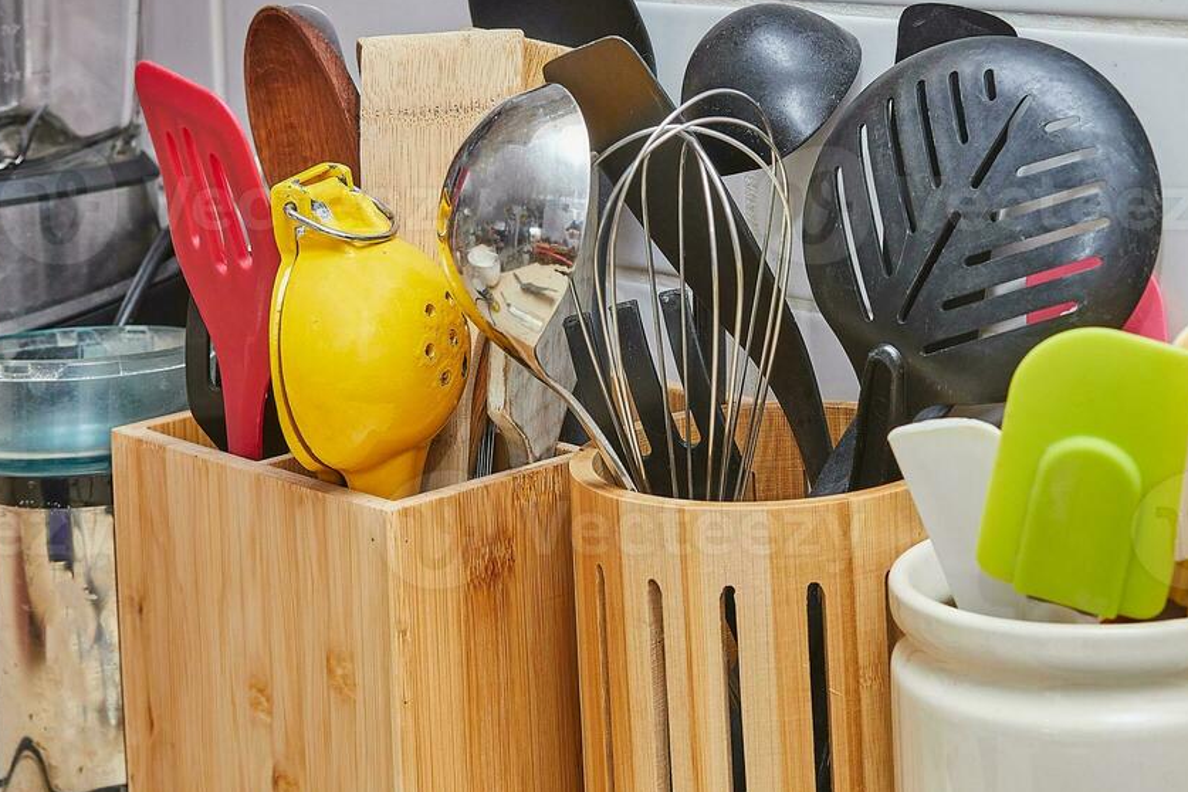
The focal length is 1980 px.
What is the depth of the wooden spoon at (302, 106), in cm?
74.3
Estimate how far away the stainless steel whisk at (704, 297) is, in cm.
62.9
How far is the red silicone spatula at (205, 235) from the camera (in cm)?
66.0
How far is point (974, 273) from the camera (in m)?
0.589
